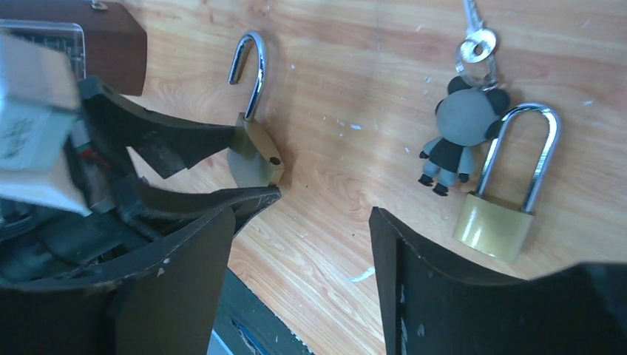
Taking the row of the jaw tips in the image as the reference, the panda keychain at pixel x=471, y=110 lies above it.
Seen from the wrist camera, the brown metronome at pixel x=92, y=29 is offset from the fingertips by 0.24 m to the left.
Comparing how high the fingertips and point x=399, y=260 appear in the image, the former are higher.
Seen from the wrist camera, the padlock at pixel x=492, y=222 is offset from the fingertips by 0.09 m to the right.
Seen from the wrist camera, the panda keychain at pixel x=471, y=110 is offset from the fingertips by 0.08 m to the right.
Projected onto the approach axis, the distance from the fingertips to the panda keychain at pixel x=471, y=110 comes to 0.03 m.
